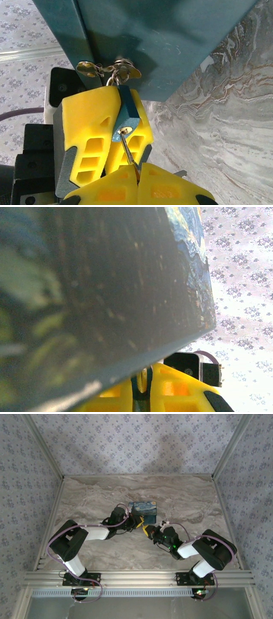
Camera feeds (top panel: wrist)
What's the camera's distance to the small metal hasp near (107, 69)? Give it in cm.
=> 12 cm
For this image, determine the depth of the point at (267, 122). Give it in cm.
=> 12 cm
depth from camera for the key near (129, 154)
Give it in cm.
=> 10 cm
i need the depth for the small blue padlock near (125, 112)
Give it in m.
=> 0.10 m
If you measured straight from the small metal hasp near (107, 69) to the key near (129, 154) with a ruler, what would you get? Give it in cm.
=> 5 cm
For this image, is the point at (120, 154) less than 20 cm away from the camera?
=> Yep
